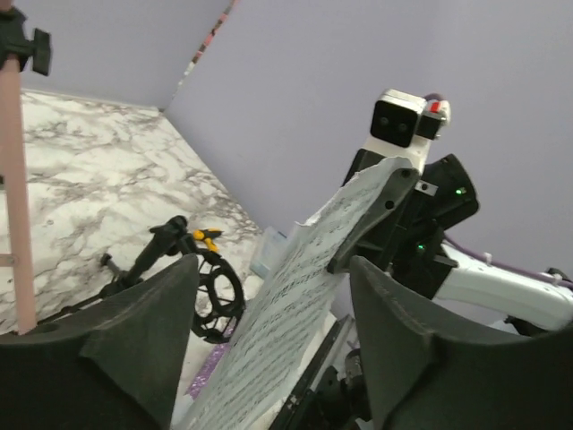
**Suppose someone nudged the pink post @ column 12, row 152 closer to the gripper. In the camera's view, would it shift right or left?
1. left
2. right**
2. right

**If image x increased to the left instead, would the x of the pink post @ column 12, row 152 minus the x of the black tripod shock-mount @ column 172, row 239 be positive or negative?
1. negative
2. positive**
2. positive

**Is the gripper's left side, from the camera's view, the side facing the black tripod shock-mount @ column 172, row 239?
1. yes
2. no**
1. yes

